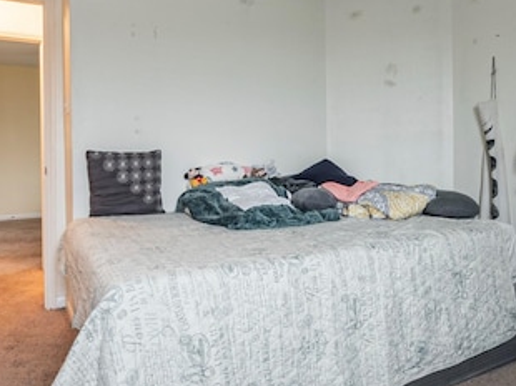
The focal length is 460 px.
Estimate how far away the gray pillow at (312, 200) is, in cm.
255.3
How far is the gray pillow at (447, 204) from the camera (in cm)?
249.2
